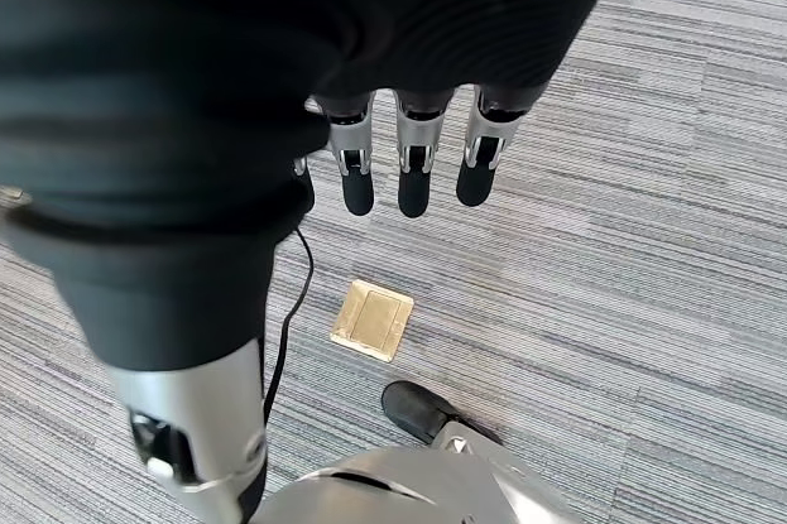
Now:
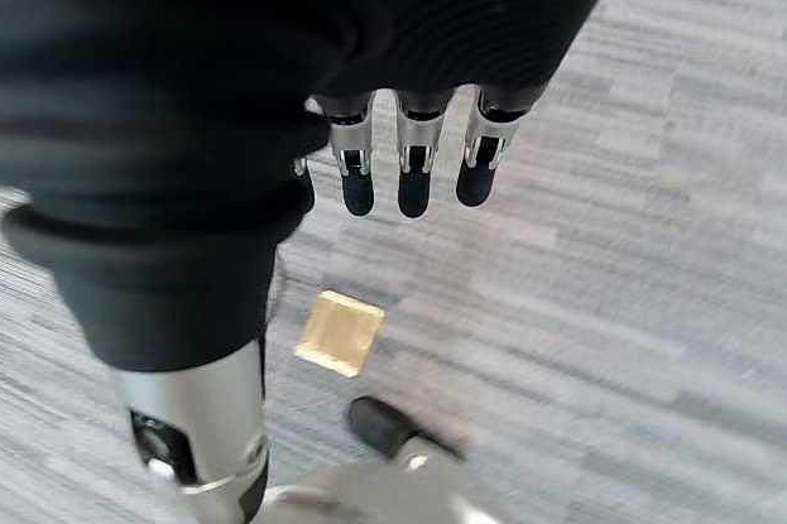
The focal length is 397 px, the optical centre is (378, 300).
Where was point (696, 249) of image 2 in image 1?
[736, 232]
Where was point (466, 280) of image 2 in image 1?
[498, 268]
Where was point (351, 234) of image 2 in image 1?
[381, 224]
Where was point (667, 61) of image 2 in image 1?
[697, 49]
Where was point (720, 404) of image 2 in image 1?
[767, 389]
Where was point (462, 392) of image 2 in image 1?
[497, 377]
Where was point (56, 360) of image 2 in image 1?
hidden
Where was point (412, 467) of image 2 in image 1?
[452, 451]
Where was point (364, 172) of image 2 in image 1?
on the gripper
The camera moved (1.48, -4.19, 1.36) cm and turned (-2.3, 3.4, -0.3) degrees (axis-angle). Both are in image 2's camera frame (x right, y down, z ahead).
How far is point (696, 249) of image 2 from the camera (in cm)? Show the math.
In image 1: (736, 232)
Lens distortion: small
Without the rotation = (736, 232) rotated by (2.3, -3.4, 0.3) degrees = (698, 221)
Parallax in y = 221 - 249 = -28 px
Pixels from centre = 221 - 300 = -79 px
Depth = (focal length · move down - pixels from centre · move ahead) / parallax = (397 · (-4.19) - (-79) · 1.36) / (-28) = (-1663.43 - (-107.44)) / (-28) = -1555.99 / (-28) = 55.6 cm
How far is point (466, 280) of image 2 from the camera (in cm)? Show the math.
In image 1: (498, 268)
Lens distortion: small
Without the rotation = (498, 268) rotated by (2.3, -3.4, 0.3) degrees = (473, 253)
Parallax in y = 253 - 280 = -27 px
Pixels from centre = 253 - 300 = -47 px
Depth = (focal length · move down - pixels from centre · move ahead) / parallax = (397 · (-4.19) - (-47) · 1.36) / (-27) = (-1663.43 - (-63.92)) / (-27) = -1599.51 / (-27) = 59.2 cm
